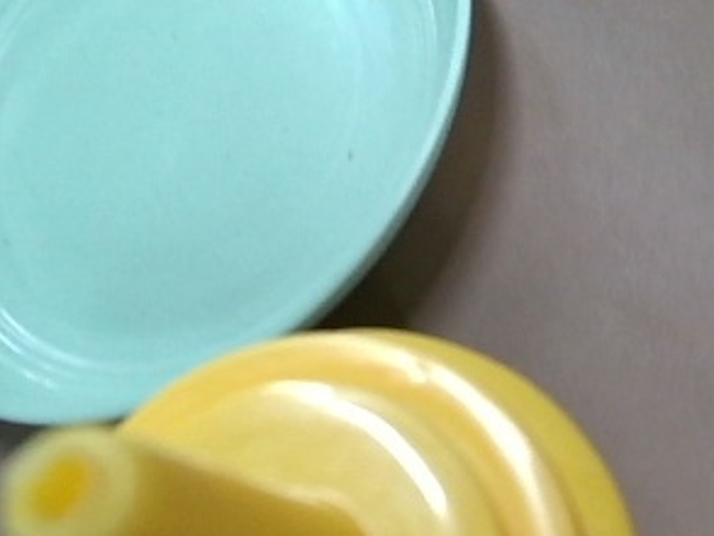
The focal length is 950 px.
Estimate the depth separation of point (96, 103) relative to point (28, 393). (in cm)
Around 4.7 cm.
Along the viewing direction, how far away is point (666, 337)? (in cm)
Around 21.2 cm.
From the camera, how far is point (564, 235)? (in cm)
Around 23.2 cm.
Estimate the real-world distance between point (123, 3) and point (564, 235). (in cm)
Around 16.7 cm.
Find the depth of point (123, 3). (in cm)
Around 31.8 cm.
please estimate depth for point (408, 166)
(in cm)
Around 24.4 cm.
